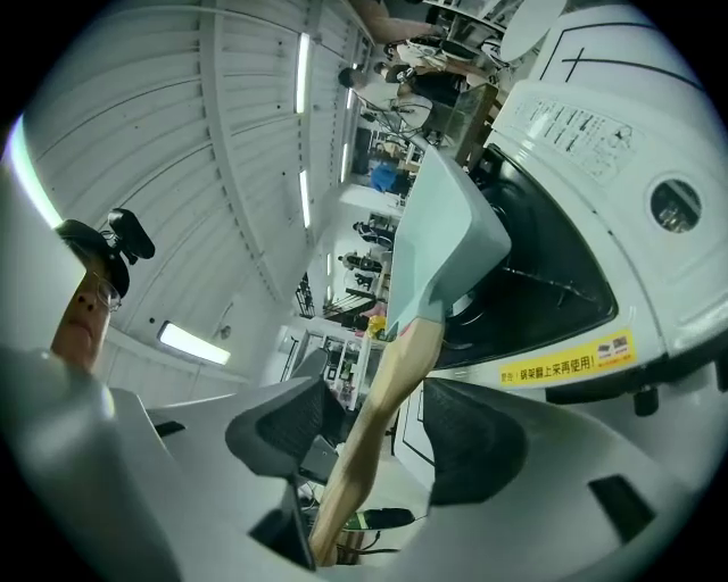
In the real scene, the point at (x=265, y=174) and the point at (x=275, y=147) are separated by 54 centimetres, point to point.
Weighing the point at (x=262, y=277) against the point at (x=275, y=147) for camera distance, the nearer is the point at (x=275, y=147).
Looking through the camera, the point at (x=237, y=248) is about 229 centimetres away.
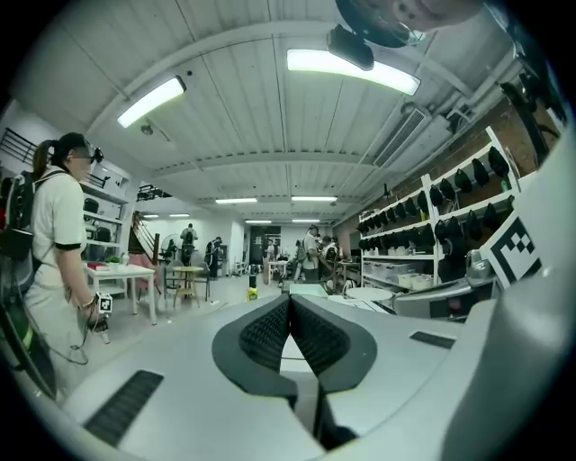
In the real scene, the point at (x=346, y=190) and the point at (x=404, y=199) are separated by 244 centimetres, point to point.
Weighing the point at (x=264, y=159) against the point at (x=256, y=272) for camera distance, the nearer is the point at (x=264, y=159).
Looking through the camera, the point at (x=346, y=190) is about 412 centimetres away.
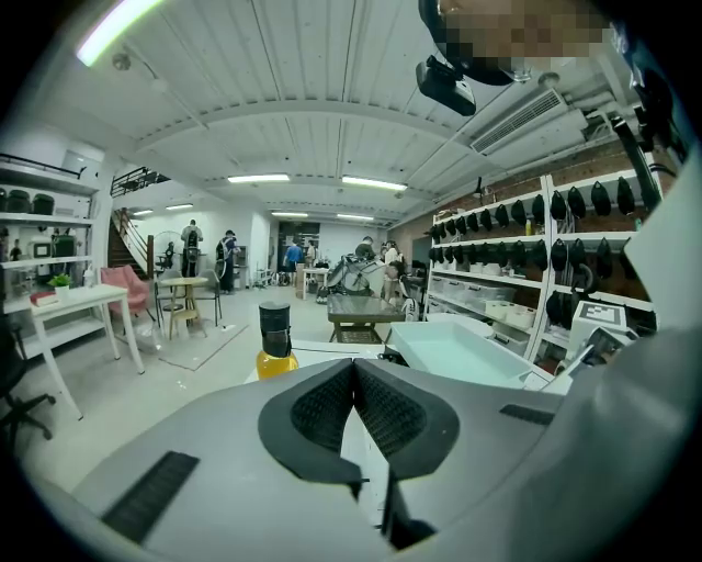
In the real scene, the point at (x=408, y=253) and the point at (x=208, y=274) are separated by 482 centimetres, point to point.
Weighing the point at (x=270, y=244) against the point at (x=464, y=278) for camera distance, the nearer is the point at (x=464, y=278).
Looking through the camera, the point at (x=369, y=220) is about 507 centimetres away.
